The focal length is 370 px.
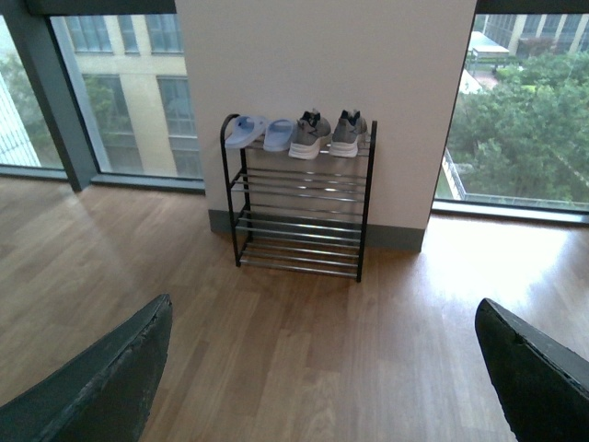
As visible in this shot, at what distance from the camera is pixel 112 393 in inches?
2.85

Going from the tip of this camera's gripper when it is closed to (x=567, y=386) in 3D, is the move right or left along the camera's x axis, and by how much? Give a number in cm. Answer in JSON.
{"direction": "right", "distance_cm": 4.5}

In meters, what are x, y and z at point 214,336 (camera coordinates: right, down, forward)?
(-0.249, 0.346, 1.139)

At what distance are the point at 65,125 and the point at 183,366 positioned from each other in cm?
151.2

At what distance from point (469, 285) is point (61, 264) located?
158.7 centimetres

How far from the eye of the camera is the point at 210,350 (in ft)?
3.584

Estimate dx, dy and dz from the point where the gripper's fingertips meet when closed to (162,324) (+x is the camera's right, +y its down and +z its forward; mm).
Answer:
(-41, 2, -8)

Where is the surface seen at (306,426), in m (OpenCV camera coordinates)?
(0.030, 0.498, 0.900)

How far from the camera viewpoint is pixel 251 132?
1.200 meters

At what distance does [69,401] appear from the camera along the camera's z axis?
2.46 inches

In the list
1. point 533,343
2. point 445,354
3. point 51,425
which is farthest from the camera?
point 445,354

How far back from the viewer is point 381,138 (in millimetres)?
1255

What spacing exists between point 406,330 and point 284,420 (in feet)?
1.533

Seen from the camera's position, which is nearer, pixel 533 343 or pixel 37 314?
pixel 533 343

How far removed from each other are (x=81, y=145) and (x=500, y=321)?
90.21 inches

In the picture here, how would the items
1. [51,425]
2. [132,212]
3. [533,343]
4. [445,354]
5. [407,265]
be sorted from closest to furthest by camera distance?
[51,425] < [533,343] < [445,354] < [407,265] < [132,212]

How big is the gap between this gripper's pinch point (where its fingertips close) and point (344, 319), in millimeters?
1128

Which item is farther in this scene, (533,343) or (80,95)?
(80,95)

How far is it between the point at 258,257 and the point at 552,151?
1.309 m

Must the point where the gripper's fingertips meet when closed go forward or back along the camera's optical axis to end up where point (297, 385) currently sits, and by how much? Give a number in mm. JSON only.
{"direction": "forward", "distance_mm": 891}

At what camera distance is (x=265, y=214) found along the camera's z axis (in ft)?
5.037

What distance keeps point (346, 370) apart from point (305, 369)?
116mm

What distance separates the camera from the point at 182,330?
1165 mm

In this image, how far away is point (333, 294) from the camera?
128.6 cm

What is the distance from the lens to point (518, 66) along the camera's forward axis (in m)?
1.397

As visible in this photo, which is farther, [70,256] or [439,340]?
[70,256]

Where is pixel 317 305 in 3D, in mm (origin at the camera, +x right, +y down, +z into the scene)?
(75, 270, 1240)
